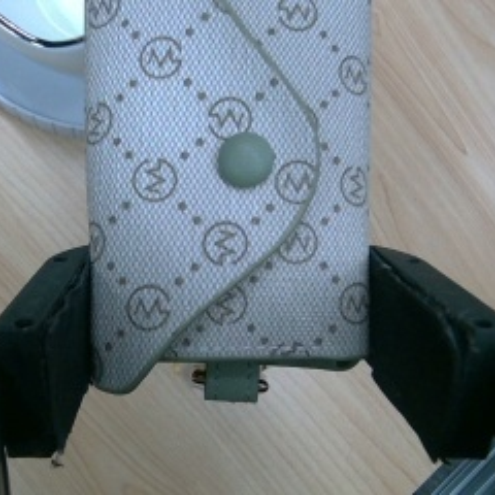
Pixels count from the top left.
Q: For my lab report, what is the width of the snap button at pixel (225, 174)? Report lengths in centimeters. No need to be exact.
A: 1
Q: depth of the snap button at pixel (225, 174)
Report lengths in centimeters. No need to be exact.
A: 8
